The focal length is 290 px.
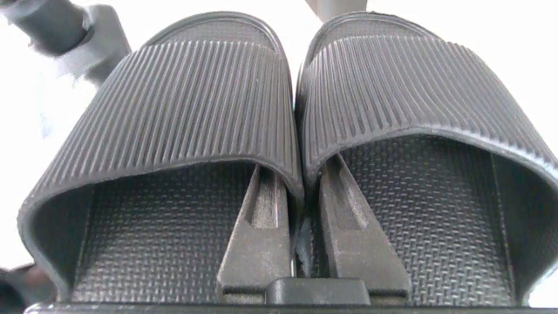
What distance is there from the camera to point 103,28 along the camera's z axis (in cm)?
34.4

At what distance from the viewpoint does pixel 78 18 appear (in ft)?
1.060

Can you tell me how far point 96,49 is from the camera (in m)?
0.336

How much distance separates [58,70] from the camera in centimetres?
33.3

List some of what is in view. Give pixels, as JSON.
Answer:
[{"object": "black slippers", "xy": [209, 104]}]

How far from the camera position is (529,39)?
36.1 cm

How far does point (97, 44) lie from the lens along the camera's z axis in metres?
0.337

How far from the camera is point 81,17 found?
326 mm

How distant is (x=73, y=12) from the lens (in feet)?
1.037
